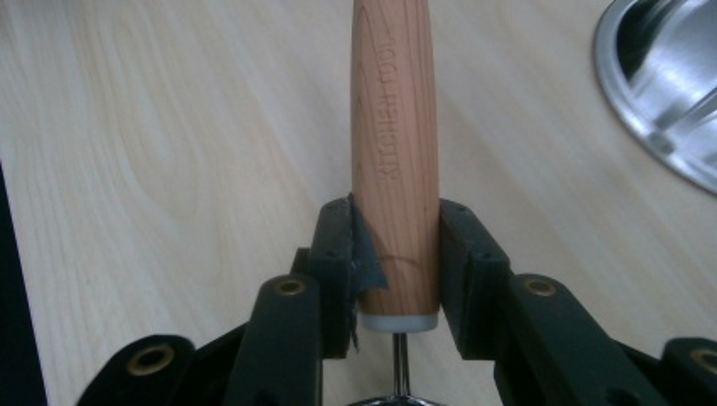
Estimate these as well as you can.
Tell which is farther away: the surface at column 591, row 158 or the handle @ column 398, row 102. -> The surface at column 591, row 158
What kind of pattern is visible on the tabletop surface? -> Pale wood grain
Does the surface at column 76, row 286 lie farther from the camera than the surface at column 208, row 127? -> No
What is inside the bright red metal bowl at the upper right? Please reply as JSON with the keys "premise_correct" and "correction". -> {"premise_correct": false, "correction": "The round metal object at the upper right is silver, not bright red."}
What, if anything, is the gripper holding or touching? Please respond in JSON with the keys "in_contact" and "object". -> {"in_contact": true, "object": "wooden handle of a kitchen utensil"}
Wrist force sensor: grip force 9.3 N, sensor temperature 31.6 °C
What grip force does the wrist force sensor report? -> 9.3 N
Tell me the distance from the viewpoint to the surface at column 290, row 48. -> ~18.1 centimetres
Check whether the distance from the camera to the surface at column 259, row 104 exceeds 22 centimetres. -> No
